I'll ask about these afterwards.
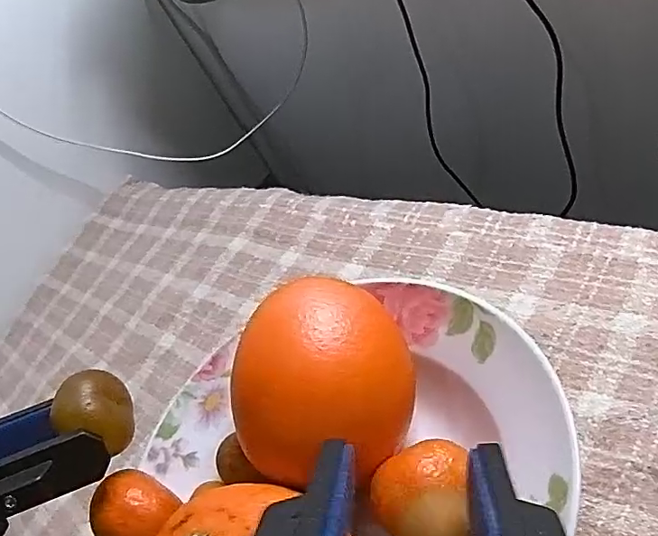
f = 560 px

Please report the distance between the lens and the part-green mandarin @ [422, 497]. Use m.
0.137

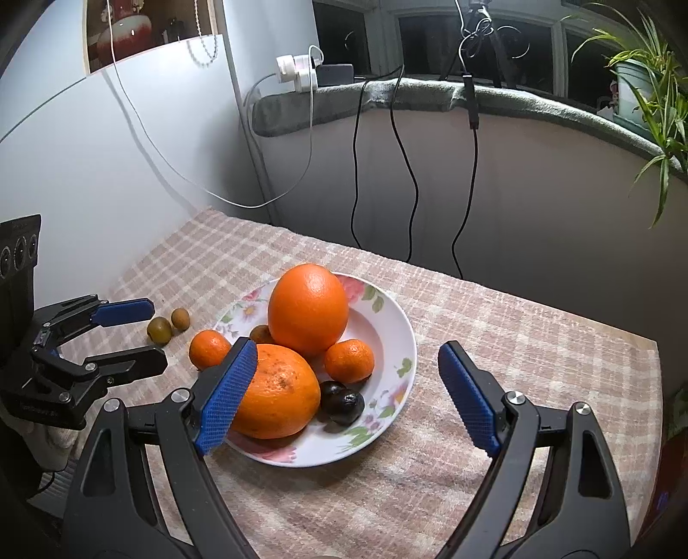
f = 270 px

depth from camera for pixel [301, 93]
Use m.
0.386

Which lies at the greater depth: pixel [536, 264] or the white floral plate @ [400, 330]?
pixel [536, 264]

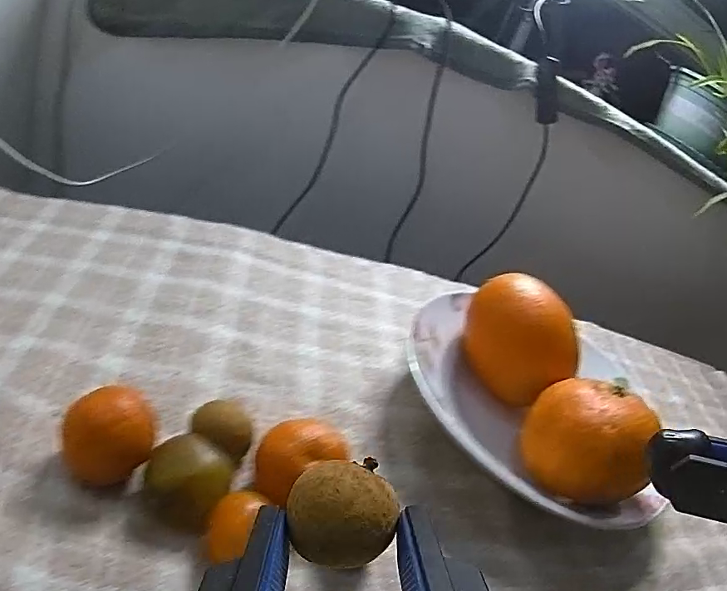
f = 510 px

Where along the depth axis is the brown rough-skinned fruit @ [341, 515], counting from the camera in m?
0.107

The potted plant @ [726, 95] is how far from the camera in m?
0.505

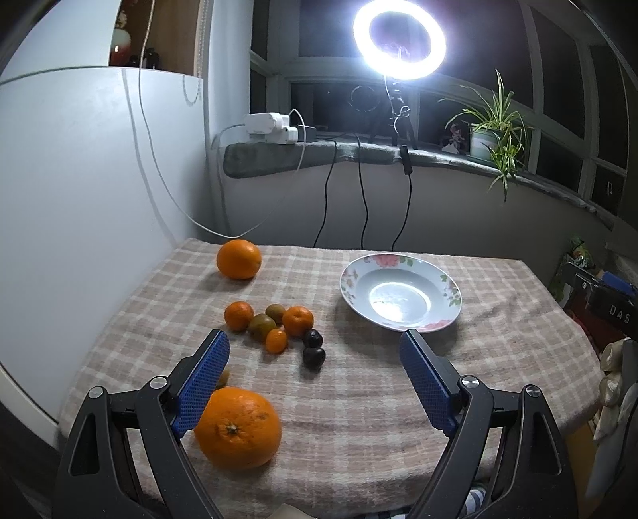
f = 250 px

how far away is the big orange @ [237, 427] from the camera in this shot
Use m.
0.138

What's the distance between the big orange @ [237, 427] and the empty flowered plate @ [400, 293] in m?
0.292

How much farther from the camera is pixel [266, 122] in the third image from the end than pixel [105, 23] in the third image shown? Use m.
0.077

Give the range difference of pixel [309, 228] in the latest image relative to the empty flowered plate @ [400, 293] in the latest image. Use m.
0.269

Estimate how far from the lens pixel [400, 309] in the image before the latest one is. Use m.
0.350

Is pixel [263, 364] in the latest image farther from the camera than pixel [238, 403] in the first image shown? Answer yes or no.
yes

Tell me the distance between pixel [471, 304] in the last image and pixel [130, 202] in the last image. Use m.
0.593

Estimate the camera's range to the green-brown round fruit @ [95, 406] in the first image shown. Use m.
0.179

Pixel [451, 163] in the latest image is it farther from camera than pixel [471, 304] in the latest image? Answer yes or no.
yes

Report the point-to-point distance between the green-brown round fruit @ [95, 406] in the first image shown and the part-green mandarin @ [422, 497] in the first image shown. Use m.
0.116

